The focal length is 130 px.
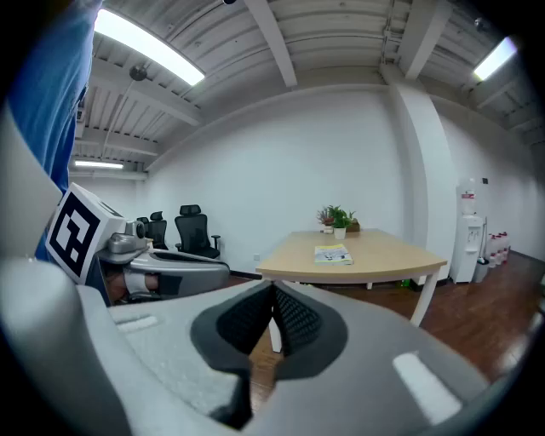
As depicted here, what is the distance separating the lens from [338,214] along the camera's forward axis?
3.230ft

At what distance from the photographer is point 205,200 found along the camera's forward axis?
206.7cm

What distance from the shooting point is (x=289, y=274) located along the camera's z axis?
1.865ft

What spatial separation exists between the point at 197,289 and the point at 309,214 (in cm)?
150.3

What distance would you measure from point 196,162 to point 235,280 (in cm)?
220.7

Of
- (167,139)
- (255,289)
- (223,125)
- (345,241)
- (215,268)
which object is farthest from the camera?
(167,139)

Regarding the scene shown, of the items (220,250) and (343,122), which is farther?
(220,250)

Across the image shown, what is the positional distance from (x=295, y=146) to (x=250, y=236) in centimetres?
135.7

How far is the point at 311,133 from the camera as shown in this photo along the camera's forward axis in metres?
1.43

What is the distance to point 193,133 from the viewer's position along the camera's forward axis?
77.58 inches

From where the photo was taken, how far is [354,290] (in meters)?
1.27

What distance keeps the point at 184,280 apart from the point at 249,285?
6.1cm

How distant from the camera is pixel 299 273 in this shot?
0.55m

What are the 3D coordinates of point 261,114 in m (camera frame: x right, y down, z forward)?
(-0.178, -1.514, 1.618)

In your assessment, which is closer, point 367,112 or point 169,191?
point 367,112

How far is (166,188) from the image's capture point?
2525 millimetres

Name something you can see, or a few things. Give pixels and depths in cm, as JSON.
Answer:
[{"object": "book", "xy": [331, 255], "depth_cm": 66.0}]

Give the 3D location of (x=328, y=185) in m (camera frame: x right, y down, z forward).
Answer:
(0.651, -0.362, 1.419)
